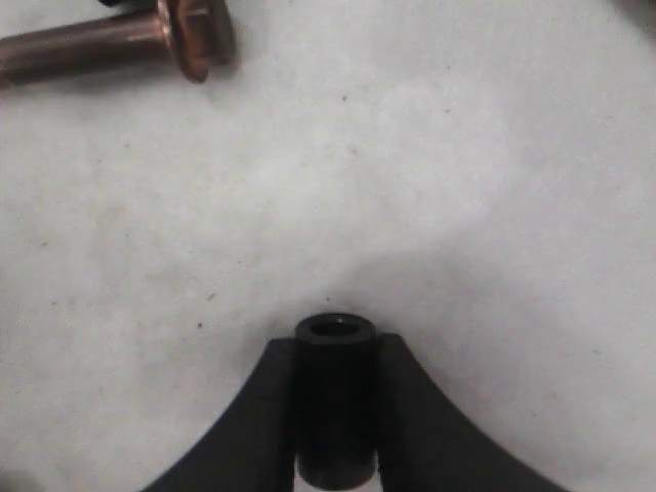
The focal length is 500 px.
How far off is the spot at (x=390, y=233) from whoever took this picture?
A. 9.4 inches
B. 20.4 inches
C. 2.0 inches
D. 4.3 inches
D. 4.3 inches
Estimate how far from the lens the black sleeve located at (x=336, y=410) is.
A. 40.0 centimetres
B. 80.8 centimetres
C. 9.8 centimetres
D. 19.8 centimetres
C. 9.8 centimetres
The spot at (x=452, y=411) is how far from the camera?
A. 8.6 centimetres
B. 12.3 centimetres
A. 8.6 centimetres
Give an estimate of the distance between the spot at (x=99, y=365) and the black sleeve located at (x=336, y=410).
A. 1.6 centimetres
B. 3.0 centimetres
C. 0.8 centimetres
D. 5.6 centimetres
D. 5.6 centimetres
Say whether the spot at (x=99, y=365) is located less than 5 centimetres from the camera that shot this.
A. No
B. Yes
A. No
